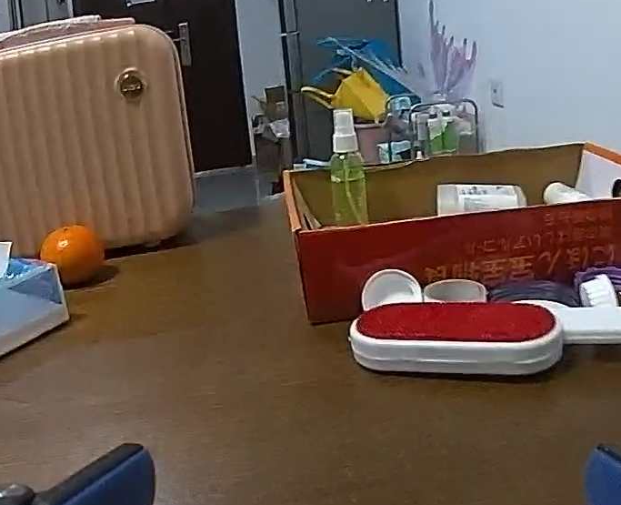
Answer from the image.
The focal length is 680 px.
3D dist the spot at pixel 387,244 to the spot at pixel 365,135 = 2.475 meters
the spot at pixel 480,425 to the spot at pixel 389,232 straight line = 0.167 meters
depth reading for the spot at pixel 365,135 = 2.892 meters
